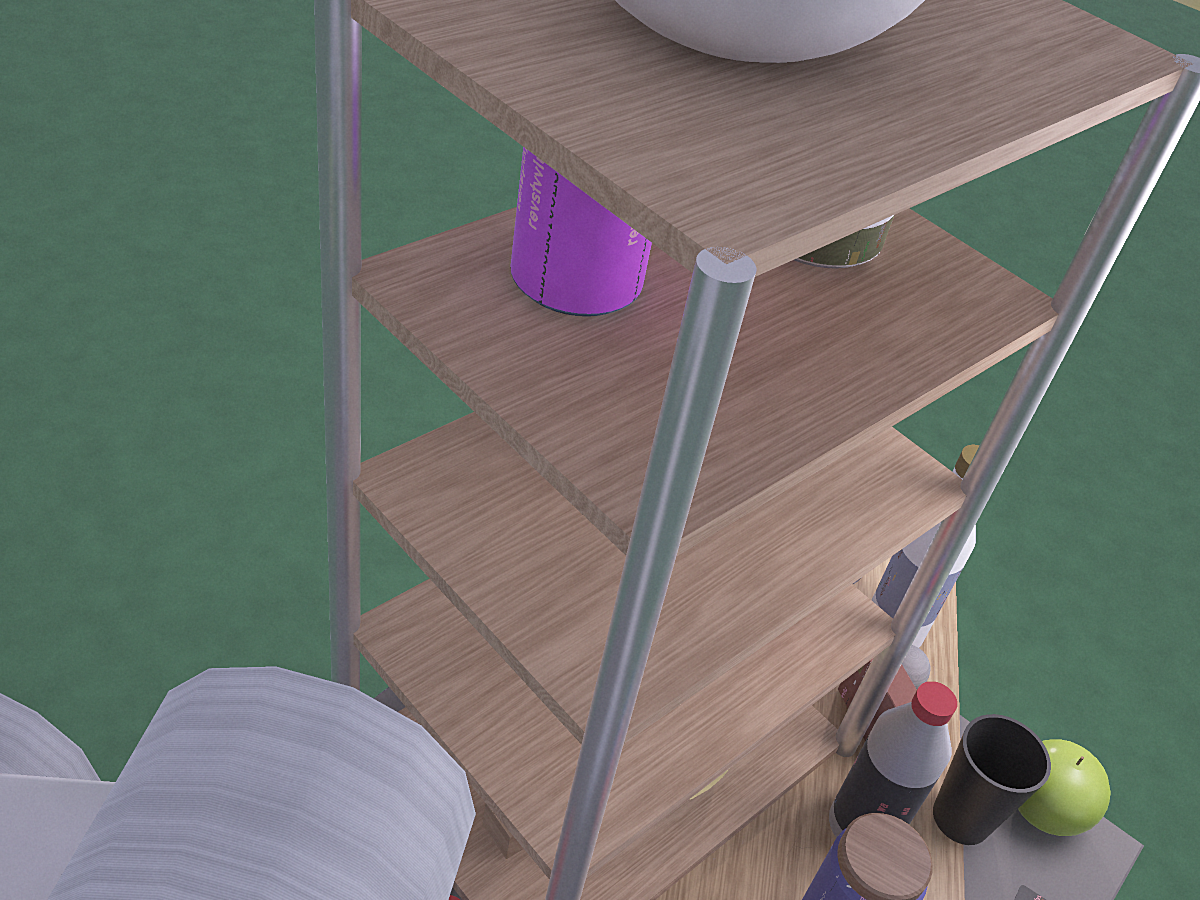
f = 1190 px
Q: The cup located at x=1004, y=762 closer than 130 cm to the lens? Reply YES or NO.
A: YES.
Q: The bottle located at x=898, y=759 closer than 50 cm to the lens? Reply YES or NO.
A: NO.
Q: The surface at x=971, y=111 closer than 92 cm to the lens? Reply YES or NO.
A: YES.
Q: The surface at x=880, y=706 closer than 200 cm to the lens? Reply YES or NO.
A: YES.
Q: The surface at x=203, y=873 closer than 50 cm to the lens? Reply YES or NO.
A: YES.
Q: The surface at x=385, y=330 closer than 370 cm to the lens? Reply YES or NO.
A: YES.
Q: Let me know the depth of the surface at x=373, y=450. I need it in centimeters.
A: 228.3
